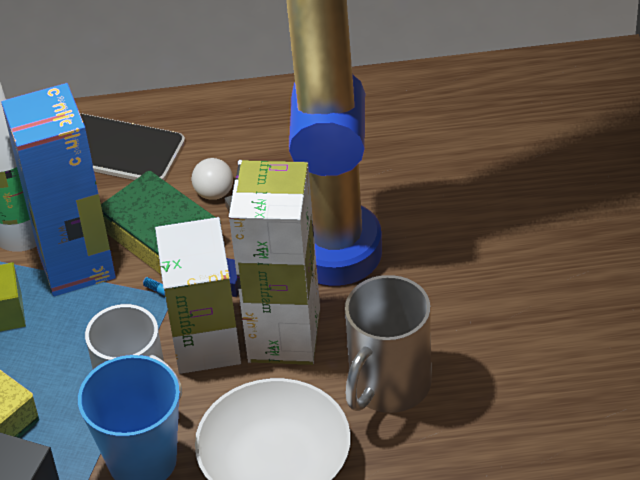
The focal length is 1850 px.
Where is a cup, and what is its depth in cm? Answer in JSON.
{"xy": [133, 408], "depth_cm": 169.4}
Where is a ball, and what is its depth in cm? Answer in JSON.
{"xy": [212, 178], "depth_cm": 188.9}
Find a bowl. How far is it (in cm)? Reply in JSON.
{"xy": [273, 433], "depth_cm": 170.6}
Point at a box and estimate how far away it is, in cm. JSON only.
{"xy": [198, 295], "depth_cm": 168.8}
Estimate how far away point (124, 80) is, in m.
2.982
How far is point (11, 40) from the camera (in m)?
3.064
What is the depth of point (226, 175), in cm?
189.6
